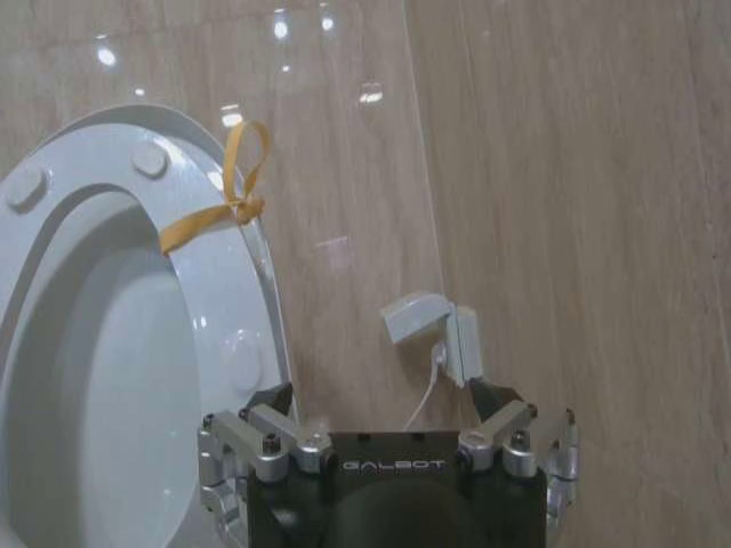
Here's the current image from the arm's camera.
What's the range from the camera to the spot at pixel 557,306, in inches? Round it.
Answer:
About 16 in
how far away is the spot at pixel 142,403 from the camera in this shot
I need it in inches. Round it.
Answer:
About 17 in
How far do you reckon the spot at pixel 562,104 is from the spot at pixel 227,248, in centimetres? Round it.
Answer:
About 35 cm
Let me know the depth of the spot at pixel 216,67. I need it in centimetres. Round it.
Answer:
About 73 cm
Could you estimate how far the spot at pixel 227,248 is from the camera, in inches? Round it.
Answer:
About 15 in
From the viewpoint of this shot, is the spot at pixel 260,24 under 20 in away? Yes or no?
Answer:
No
